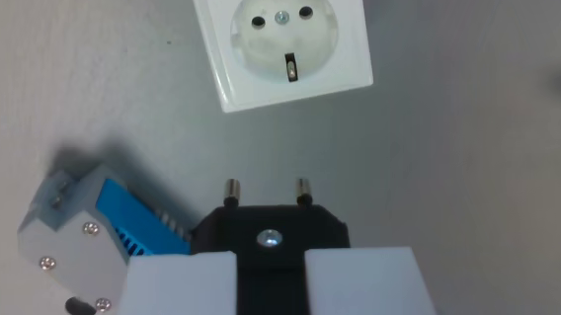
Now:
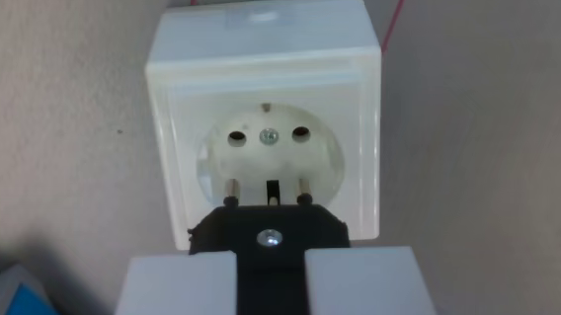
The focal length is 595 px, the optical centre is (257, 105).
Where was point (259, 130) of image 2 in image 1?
[274, 13]
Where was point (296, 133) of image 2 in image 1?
[302, 14]
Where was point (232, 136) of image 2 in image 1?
[254, 22]
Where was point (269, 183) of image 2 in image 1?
[286, 56]
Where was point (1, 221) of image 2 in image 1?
[86, 128]
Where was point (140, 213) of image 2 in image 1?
[192, 109]
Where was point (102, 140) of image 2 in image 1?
[156, 51]
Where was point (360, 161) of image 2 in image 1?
[350, 19]
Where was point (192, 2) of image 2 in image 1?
out of view
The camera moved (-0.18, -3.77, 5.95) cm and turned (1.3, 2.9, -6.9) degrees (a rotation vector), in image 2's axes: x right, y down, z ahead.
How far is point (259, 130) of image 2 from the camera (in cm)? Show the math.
Same point in image 1: (274, 13)
Lens distortion: small
Without the rotation = (274, 13) rotated by (-1.3, -2.9, 6.9) degrees = (254, 28)
Disparity in y = 28 - 130 = -102 px
Pixels from centre = 28 - 105 = -77 px
Depth = (focal length × move down - pixels from centre × move ahead) / disparity = (595 × (-3.77) - (-77) × 5.95) / (-102) = (-2243.15 - (-458.15)) / (-102) = -1785 / (-102) = 17.5 cm
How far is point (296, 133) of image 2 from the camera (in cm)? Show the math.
Same point in image 1: (302, 14)
Lens distortion: small
Without the rotation = (302, 14) rotated by (-1.3, -2.9, 6.9) degrees = (282, 32)
Disparity in y = 32 - 133 = -101 px
Pixels from centre = 32 - 105 = -73 px
Depth = (focal length × move down - pixels from centre × move ahead) / disparity = (595 × (-3.77) - (-73) × 5.95) / (-101) = (-2243.15 - (-434.35)) / (-101) = -1808.8 / (-101) = 17.9 cm
